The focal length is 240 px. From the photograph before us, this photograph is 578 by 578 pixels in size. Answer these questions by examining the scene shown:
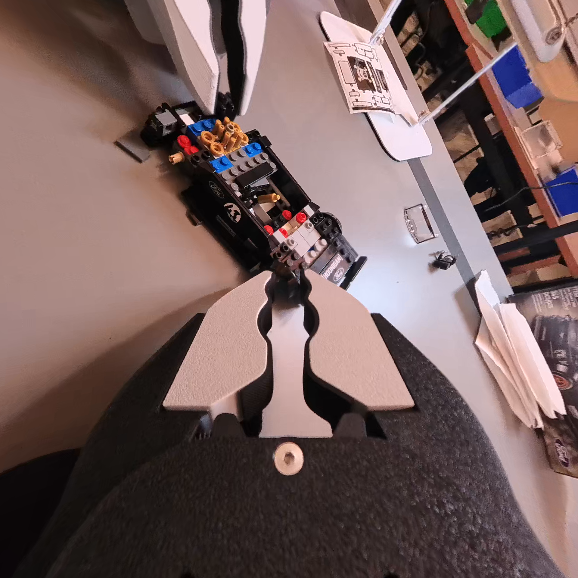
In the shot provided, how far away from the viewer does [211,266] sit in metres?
0.154

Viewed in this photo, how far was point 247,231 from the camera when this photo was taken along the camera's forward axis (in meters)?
0.152

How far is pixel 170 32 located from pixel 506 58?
6.224 feet

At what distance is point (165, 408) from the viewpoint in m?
0.063

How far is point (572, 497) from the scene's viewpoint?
1.200 ft

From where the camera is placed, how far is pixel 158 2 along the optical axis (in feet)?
0.372

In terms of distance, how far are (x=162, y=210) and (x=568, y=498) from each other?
0.636m

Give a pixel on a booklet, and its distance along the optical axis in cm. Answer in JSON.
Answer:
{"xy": [516, 359], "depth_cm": 31.0}

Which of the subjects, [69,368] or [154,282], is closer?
[69,368]

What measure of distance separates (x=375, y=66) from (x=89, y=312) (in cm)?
44.8

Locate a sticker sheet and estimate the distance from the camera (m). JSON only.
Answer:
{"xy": [359, 78], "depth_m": 0.315}

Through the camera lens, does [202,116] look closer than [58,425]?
No

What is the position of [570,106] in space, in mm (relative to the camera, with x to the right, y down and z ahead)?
(1267, -819, 1090)

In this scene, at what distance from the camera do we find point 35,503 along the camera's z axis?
0.272 ft

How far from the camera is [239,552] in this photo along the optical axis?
38mm

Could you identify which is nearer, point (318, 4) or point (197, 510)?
point (197, 510)

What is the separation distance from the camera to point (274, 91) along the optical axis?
9.20 inches

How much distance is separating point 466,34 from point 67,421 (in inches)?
73.91

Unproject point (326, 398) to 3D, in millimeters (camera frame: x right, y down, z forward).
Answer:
(11, 31, 69)
